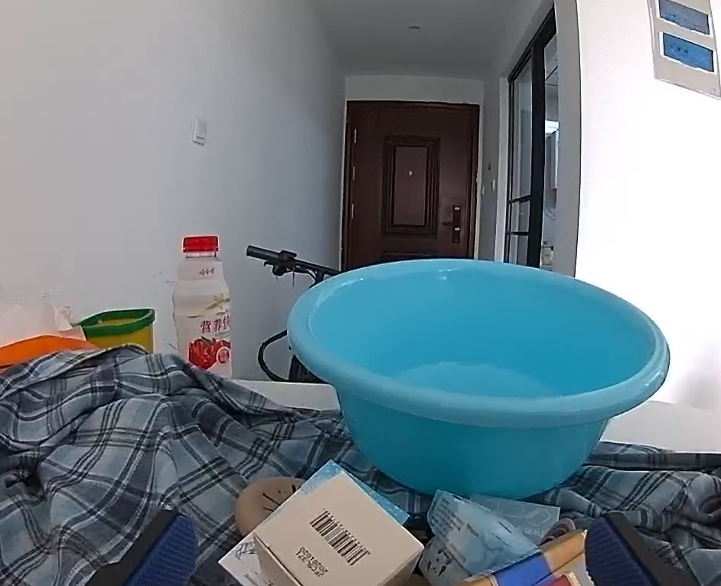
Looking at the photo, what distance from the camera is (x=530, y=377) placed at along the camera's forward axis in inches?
18.37

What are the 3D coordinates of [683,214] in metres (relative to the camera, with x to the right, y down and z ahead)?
(1.203, -0.357, 1.472)

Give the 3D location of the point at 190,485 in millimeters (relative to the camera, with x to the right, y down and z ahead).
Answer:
(-112, 120, 273)

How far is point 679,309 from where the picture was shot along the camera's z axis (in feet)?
4.99

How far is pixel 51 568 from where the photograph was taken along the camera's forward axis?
0.597 feet

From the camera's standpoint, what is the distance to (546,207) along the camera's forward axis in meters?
2.50

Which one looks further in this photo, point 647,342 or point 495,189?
point 495,189

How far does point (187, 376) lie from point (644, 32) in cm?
195.1

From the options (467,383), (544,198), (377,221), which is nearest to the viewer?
(467,383)

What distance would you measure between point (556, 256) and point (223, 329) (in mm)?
1567

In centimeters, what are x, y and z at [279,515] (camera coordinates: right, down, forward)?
(-3.4, 9.0, 17.5)

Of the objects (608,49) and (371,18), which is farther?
(371,18)

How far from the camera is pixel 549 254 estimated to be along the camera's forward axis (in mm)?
2522

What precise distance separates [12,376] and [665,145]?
1.93m

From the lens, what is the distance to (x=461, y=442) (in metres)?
0.27

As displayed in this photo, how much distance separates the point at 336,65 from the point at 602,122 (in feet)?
8.85

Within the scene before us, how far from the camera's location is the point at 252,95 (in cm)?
185.1

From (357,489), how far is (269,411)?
24.4 cm

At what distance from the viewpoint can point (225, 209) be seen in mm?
1685

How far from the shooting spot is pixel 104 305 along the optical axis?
0.98 m

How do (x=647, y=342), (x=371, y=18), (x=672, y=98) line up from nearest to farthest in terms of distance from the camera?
(x=647, y=342) < (x=672, y=98) < (x=371, y=18)

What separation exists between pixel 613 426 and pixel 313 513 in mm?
432

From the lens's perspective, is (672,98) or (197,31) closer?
(197,31)
